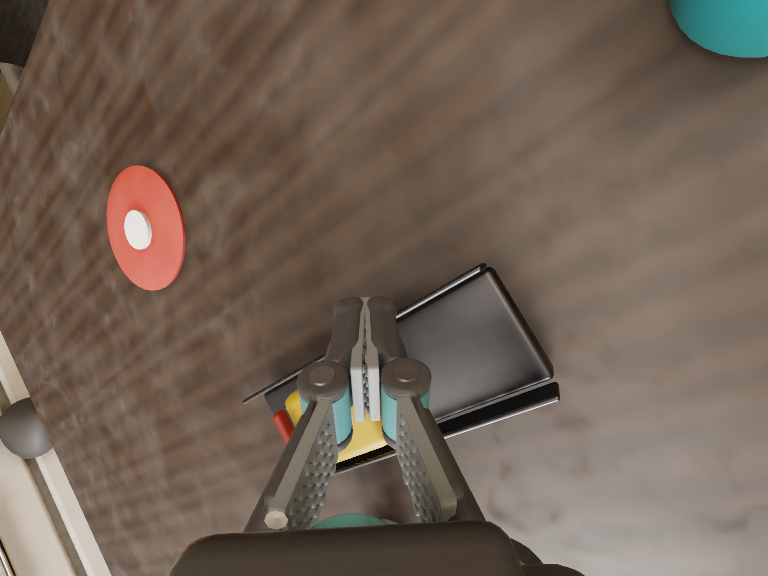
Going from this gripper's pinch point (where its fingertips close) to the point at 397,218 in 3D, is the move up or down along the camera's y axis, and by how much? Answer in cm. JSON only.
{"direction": "up", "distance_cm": 6.0}

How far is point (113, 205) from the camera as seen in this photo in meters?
0.295

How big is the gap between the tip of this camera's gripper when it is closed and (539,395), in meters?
0.081

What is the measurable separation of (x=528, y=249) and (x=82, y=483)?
1.904 ft

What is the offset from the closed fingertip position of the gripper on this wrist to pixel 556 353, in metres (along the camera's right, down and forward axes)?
(0.092, 0.011, 0.031)

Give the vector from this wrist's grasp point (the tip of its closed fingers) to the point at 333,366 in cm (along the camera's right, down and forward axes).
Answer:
(-0.8, 0.3, -3.3)

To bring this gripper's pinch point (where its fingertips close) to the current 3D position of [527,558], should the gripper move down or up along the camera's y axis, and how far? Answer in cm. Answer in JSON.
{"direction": "down", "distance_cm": 2.6}

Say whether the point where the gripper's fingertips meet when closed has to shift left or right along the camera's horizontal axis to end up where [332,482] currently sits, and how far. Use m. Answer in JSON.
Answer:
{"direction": "left", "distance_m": 0.030}

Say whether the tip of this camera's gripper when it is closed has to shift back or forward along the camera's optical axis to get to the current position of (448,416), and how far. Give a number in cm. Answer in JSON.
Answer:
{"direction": "forward", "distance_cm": 4.7}

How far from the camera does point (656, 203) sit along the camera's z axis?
5.52 inches

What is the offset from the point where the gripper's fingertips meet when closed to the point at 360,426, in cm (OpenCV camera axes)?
(-0.5, 4.8, 3.4)

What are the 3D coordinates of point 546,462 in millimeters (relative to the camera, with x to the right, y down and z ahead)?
(85, 91, 176)

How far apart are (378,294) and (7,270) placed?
0.513 m

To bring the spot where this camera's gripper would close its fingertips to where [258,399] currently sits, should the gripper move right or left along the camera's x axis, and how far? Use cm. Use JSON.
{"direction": "left", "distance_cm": 9.0}

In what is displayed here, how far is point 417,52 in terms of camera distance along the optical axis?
0.562 ft

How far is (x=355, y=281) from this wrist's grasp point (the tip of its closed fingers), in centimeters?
7.8

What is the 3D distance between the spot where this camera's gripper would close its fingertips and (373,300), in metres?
0.016

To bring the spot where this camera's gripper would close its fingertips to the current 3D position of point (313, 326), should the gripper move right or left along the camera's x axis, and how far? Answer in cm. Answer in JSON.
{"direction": "left", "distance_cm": 4.0}

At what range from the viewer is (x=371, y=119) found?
18.7cm

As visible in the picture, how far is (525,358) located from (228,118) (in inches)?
9.41
